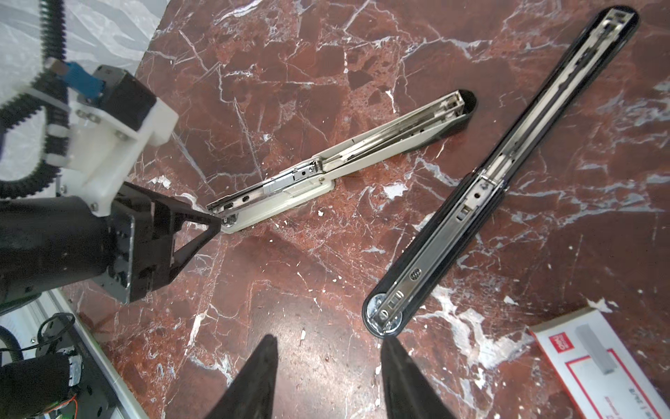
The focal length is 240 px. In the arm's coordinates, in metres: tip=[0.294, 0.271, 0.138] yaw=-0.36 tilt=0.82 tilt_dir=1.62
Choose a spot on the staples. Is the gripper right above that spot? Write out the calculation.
Staples: at (597, 369)
Going straight down, the gripper lands at: (373, 313)
Error right in the image ≈ 0.133 m
Error up in the image ≈ -0.027 m
Image right, in the arm's axes = (cos(yaw), sin(yaw)) = (cos(-0.36), sin(-0.36)) = (0.936, -0.352)
Image up, in the arm's axes = (-sin(yaw), cos(yaw)) = (0.352, 0.936)
Move = error right × image right + error up × image up = 0.133 × (0.936, -0.352) + (-0.027) × (0.352, 0.936) = (0.115, -0.072) m
New position = tip + move = (0.294, 0.271) + (0.115, -0.072) = (0.409, 0.199) m
Length of the move = √(0.115² + (-0.072)²) = 0.136 m
Lined up (within 0.02 m)? 0.136 ≥ 0.02, so no
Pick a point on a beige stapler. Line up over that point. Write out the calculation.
Beige stapler: at (326, 173)
Going straight down, the gripper lands at: (373, 313)
Error right in the image ≈ -0.041 m
Error up in the image ≈ 0.119 m
Image right, in the arm's axes = (cos(yaw), sin(yaw)) = (cos(-0.36), sin(-0.36)) = (0.936, -0.352)
Image up, in the arm's axes = (-sin(yaw), cos(yaw)) = (0.352, 0.936)
Move = error right × image right + error up × image up = -0.041 × (0.936, -0.352) + 0.119 × (0.352, 0.936) = (0.004, 0.126) m
New position = tip + move = (0.294, 0.271) + (0.004, 0.126) = (0.298, 0.397) m
Length of the move = √(0.004² + 0.126²) = 0.126 m
Lined up to begin with (within 0.02 m)? 0.126 ≥ 0.02, so no
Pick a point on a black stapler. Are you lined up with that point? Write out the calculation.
Black stapler: at (471, 203)
Going straight down, the gripper lands at: (373, 313)
Error right in the image ≈ 0.078 m
Error up in the image ≈ 0.075 m
Image right, in the arm's axes = (cos(yaw), sin(yaw)) = (cos(-0.36), sin(-0.36)) = (0.936, -0.352)
Image up, in the arm's axes = (-sin(yaw), cos(yaw)) = (0.352, 0.936)
Move = error right × image right + error up × image up = 0.078 × (0.936, -0.352) + 0.075 × (0.352, 0.936) = (0.099, 0.043) m
New position = tip + move = (0.294, 0.271) + (0.099, 0.043) = (0.393, 0.314) m
Length of the move = √(0.099² + 0.043²) = 0.108 m
Lined up (within 0.02 m)? 0.108 ≥ 0.02, so no
